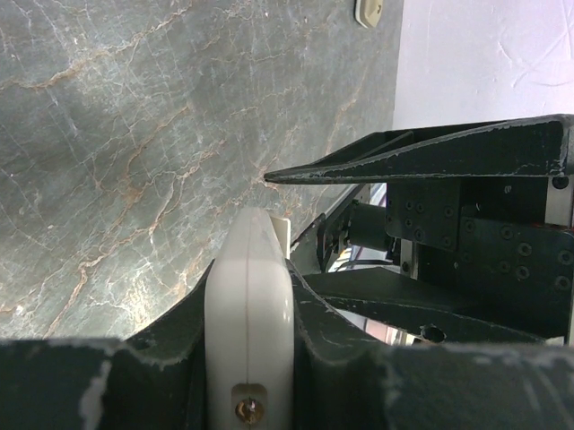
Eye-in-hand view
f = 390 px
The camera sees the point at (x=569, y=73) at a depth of 25.1 in.
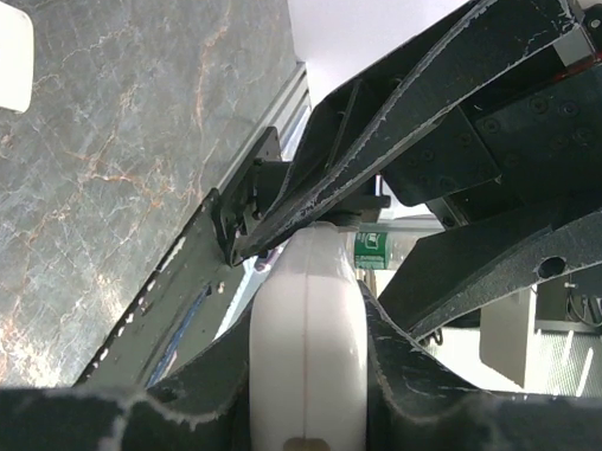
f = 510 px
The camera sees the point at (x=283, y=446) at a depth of 2.8 in.
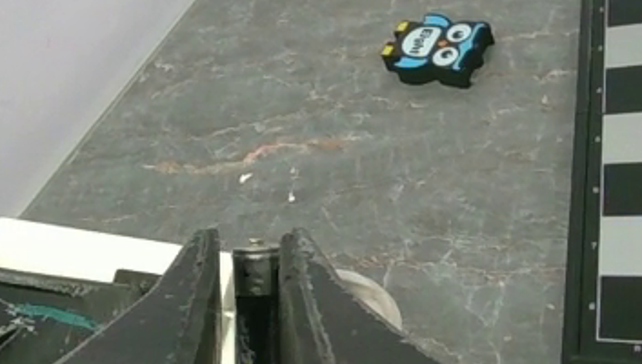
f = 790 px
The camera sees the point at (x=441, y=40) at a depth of 22.0 in.
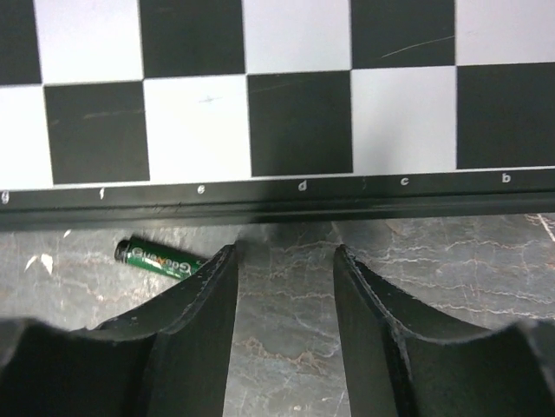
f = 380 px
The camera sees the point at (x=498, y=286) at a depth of 5.9 in.
